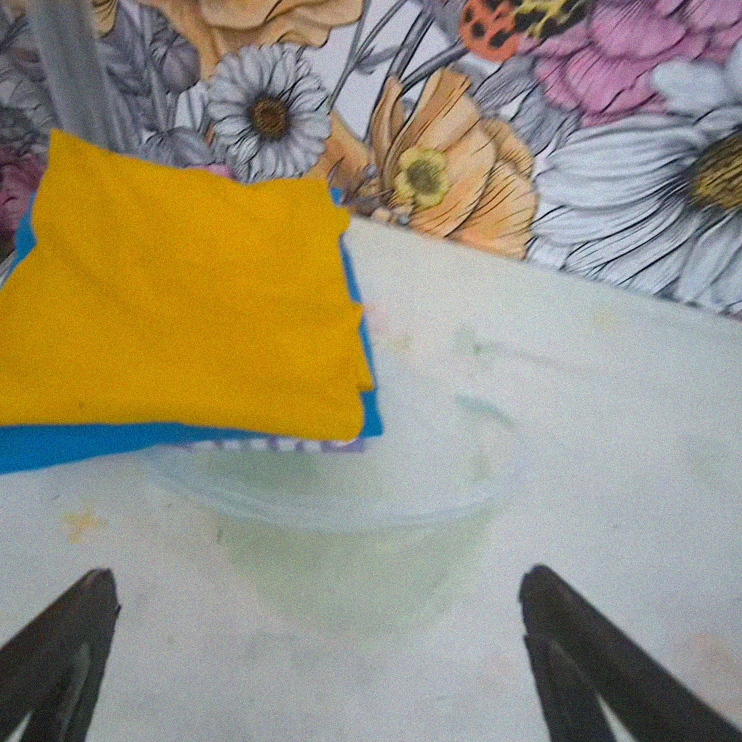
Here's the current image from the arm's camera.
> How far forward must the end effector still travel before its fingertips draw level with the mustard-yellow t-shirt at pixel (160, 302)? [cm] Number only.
18.4
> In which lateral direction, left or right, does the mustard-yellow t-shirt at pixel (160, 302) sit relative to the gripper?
left
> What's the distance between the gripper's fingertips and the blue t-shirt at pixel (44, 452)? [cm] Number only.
20.2
